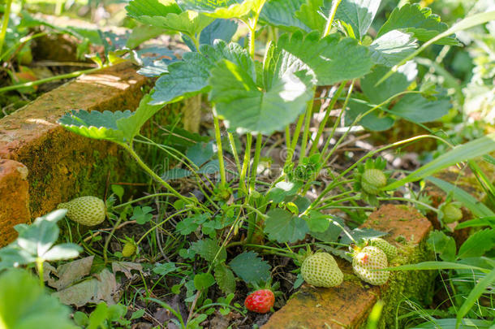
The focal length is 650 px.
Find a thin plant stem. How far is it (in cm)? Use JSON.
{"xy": [368, 156], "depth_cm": 48.4}
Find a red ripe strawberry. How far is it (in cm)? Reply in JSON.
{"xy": [260, 300], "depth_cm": 46.2}
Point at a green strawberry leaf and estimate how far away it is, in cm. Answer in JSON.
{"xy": [197, 71], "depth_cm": 44.2}
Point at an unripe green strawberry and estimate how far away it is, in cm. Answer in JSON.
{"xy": [85, 210], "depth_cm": 48.1}
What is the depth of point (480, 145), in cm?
42.8
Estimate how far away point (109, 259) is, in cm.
50.3
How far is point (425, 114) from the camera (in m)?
0.607
